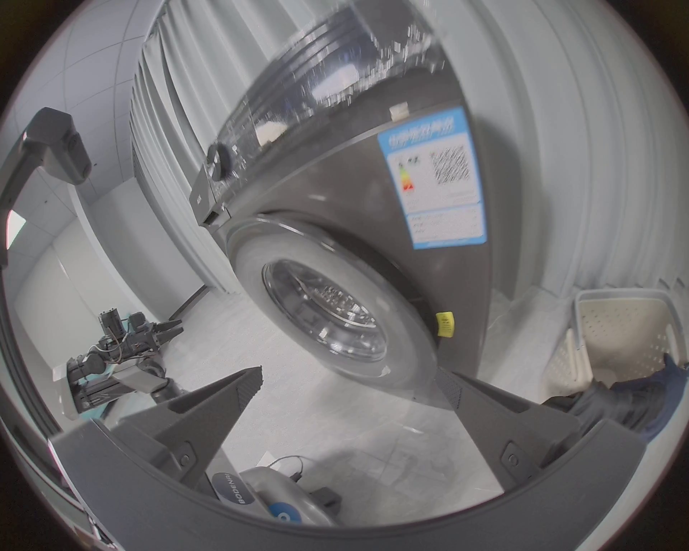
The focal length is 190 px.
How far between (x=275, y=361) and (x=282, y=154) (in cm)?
106.7

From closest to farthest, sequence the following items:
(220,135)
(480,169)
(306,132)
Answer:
(480,169), (306,132), (220,135)

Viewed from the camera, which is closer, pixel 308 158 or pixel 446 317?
pixel 308 158

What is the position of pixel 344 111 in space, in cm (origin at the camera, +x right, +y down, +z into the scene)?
(-0.1, -12.9, 11.7)

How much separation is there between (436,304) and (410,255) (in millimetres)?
73

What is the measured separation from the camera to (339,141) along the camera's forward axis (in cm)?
13.8

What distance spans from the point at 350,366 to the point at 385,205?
404mm

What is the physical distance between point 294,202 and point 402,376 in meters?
0.321

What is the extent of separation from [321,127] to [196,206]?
0.428m

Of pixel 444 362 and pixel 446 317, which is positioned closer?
pixel 446 317

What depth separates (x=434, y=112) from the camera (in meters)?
0.094

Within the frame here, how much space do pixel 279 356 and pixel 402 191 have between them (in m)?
1.093

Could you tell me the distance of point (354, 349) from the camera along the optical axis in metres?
0.436

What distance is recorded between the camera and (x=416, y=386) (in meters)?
0.285

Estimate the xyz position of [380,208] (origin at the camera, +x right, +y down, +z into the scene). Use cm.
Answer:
(3.3, -6.1, 16.5)

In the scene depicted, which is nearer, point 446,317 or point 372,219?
point 372,219

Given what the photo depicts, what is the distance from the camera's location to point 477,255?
14.5 cm

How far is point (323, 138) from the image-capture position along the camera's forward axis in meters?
0.141

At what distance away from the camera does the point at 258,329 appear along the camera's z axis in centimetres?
131.3

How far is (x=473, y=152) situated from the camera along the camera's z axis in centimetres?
9.9

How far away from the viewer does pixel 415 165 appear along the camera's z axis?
0.413ft

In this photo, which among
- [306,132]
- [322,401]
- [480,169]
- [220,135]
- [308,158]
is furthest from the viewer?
[322,401]

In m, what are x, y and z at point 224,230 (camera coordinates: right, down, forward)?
(-0.269, -0.100, 0.370)
